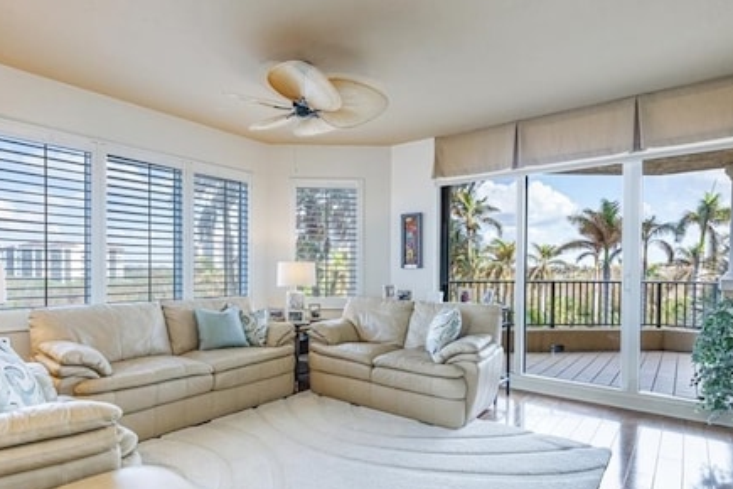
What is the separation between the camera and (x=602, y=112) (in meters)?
4.37

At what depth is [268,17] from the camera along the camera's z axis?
2575mm

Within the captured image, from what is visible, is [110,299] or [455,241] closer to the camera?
[110,299]

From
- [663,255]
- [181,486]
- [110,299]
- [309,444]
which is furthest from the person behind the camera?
[663,255]

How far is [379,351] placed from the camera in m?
3.85

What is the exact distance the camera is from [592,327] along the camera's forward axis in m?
4.77

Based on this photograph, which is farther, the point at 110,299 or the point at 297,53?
the point at 110,299

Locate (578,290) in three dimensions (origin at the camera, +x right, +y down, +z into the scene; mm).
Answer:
(2020, 476, 4774)

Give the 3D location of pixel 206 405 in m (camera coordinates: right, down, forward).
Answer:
(-1.19, 1.19, 3.14)

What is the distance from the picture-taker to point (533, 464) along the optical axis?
9.08 feet

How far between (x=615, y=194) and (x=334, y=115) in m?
2.85

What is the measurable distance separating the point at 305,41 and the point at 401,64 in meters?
0.76

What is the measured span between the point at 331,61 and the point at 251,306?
2.79 m

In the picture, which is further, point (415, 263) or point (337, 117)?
point (415, 263)

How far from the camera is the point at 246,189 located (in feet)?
16.5

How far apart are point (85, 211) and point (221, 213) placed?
1.46 m

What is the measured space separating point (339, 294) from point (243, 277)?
116 cm

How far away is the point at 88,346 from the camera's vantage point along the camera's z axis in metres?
2.87

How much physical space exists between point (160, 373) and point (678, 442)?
11.7 feet

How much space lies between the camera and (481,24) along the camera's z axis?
285 cm

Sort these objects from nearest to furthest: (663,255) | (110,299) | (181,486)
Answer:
(181,486) < (110,299) < (663,255)

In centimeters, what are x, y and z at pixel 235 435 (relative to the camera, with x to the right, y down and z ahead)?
(-90, 131, 291)

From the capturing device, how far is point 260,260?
5105mm
